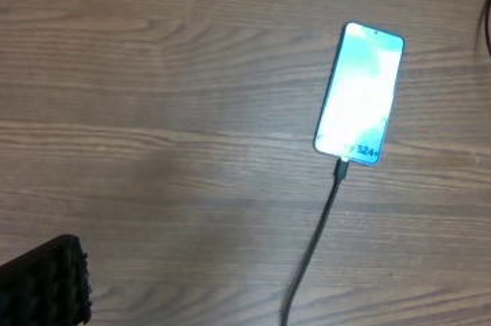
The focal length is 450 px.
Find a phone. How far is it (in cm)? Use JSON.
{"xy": [350, 133], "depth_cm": 50.5}
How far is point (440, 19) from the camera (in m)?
0.56
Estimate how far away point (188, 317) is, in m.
0.45
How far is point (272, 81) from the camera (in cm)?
51.0
